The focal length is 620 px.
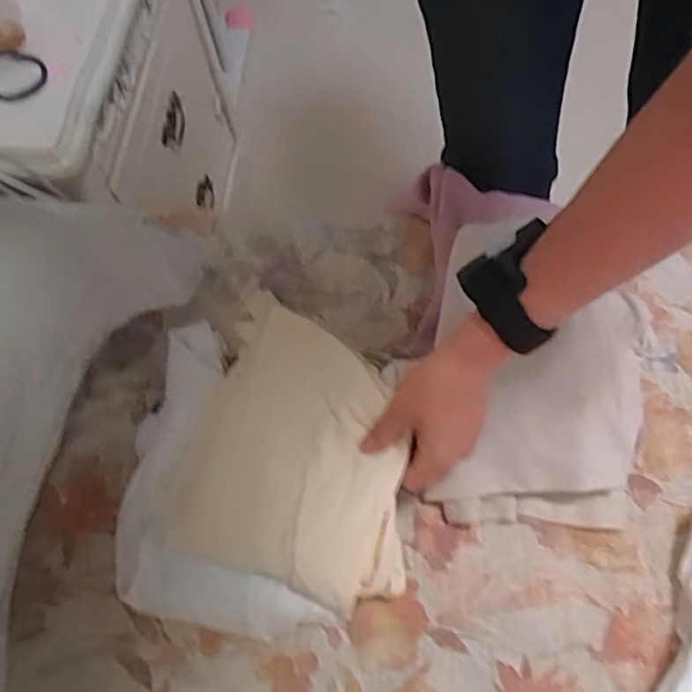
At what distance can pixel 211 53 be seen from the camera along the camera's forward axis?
1.189 meters

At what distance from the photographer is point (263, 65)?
225.4cm

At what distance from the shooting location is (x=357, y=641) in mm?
472

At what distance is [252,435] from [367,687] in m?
0.221

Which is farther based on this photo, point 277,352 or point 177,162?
point 177,162

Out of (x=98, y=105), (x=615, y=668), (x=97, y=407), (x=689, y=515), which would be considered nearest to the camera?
(x=615, y=668)

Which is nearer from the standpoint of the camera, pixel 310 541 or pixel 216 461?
pixel 310 541

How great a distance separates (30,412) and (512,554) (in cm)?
38.6

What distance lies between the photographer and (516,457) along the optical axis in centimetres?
48.3

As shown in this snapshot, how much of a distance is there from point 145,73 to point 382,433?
684 millimetres

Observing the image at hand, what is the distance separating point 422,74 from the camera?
8.432 ft

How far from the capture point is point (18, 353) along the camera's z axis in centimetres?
47.1

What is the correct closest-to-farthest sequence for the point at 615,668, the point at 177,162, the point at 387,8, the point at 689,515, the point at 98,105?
the point at 615,668
the point at 689,515
the point at 98,105
the point at 177,162
the point at 387,8

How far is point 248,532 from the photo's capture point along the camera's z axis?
18.59 inches

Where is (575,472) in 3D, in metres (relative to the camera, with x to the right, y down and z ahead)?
(0.186, 0.102, 0.471)

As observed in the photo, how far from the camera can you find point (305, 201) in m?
2.507

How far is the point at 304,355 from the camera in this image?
54.4 centimetres

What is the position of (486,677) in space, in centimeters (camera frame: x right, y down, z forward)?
(11.0, 26.0, 45.0)

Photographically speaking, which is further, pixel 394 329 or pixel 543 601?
pixel 394 329

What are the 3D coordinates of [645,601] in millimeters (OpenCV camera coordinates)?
(247, 211, 464)

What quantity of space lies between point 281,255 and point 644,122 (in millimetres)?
390

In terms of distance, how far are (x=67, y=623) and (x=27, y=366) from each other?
206mm

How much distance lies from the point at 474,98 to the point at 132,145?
47.7cm
